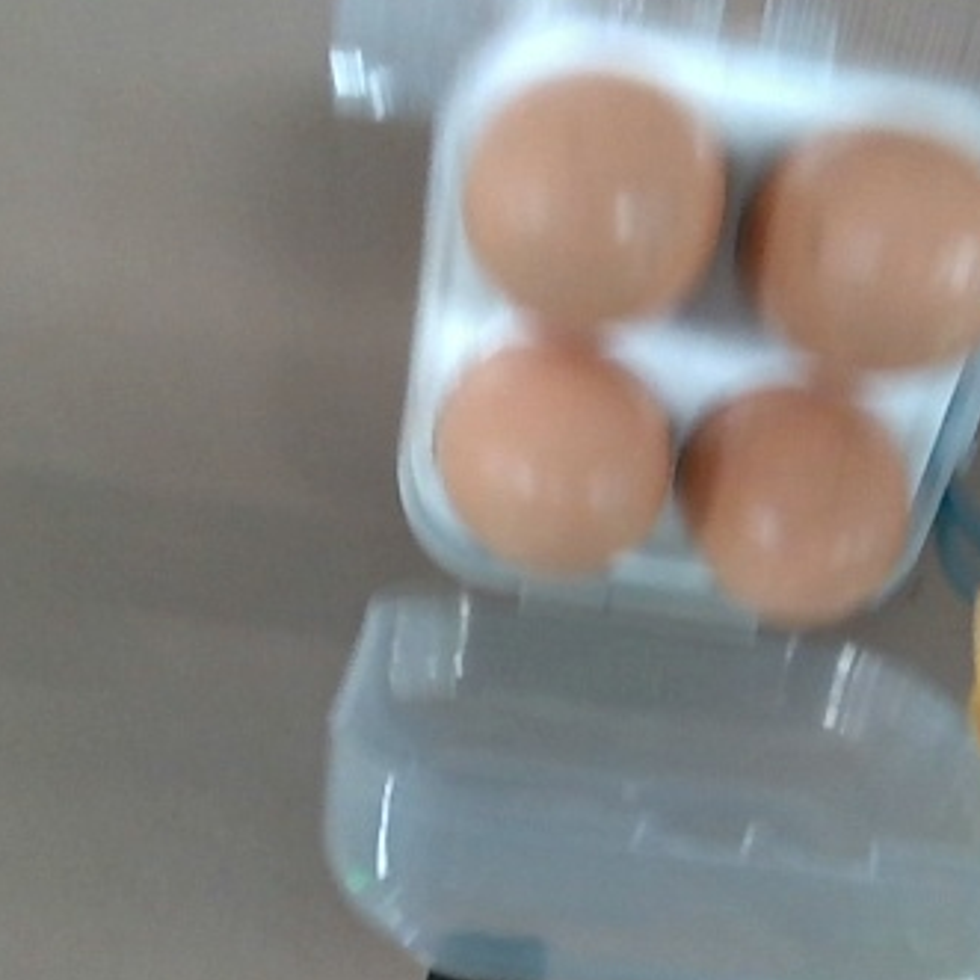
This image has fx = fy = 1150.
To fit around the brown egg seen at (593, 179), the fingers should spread 4.1cm.
